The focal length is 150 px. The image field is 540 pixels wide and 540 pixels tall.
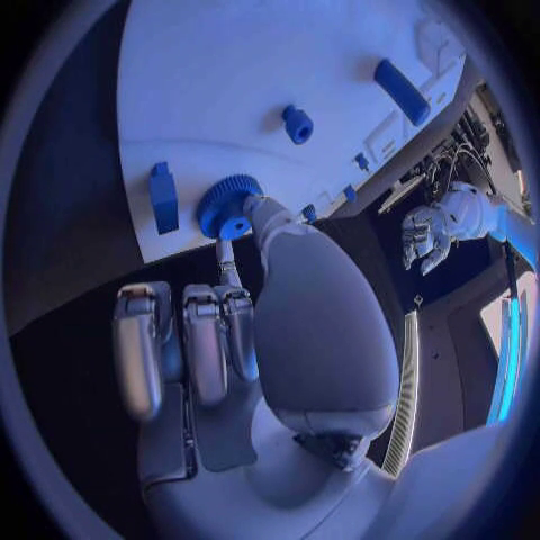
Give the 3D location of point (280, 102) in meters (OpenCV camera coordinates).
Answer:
(0.008, -0.073, 0.065)

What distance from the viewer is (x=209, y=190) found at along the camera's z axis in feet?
0.33

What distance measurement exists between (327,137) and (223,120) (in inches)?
3.82

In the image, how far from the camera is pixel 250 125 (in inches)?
2.78

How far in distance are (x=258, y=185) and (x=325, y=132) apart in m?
0.07

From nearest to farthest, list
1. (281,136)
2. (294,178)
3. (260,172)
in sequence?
(281,136) → (260,172) → (294,178)

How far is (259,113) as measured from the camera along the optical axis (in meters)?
0.07

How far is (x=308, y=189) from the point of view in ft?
0.60

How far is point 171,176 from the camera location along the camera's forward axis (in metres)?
0.06

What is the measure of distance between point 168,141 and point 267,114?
0.05 meters

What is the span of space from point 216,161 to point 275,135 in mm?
41

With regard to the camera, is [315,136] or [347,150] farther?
[347,150]

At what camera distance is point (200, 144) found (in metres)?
0.07

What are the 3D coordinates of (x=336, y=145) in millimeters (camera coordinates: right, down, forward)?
(72, -99, 125)

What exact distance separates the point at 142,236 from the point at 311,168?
0.532 ft

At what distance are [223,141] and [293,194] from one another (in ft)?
0.38

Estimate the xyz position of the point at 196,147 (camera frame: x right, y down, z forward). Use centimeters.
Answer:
(-3.7, -5.1, 6.6)

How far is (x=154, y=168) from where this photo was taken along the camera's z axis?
0.198 ft

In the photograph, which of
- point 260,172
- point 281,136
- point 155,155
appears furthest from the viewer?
point 260,172

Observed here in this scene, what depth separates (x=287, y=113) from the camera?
6.6cm

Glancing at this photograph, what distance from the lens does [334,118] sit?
0.09 metres

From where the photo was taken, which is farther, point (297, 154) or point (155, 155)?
point (297, 154)

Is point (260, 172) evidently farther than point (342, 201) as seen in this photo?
No
